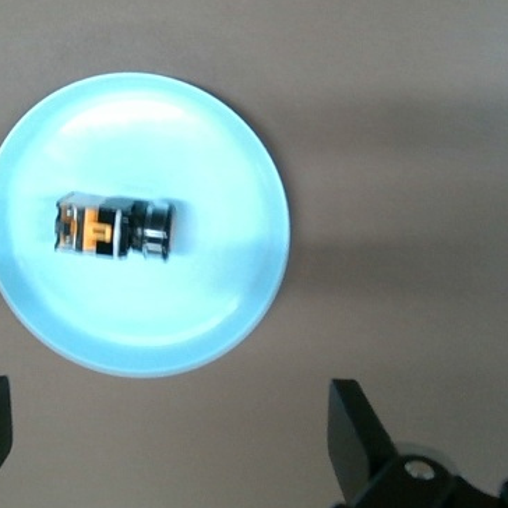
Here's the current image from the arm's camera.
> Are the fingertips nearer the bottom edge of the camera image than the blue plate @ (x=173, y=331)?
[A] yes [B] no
A
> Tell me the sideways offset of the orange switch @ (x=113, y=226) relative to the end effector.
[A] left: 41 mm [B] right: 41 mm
A
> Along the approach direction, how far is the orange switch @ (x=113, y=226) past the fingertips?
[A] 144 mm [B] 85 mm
A
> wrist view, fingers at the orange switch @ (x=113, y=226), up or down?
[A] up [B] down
A
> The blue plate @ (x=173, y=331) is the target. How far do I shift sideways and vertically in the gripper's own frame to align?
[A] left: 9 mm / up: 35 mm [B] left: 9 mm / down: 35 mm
B
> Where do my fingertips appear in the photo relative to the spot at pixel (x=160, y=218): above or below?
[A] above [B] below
B
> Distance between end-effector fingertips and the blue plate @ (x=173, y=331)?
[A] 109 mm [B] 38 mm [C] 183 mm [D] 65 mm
C
